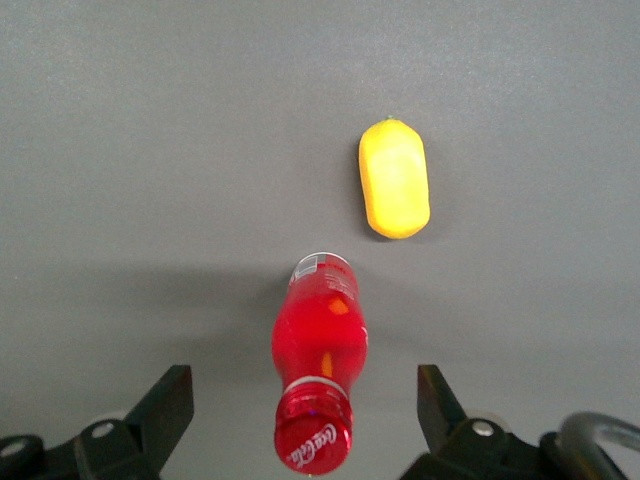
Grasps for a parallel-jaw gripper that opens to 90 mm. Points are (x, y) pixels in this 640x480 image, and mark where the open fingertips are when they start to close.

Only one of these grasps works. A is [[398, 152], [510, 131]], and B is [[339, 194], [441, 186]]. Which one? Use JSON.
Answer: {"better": "B", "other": "finger_hits_object"}

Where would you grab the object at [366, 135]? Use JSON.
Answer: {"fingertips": [[345, 185], [432, 173]]}

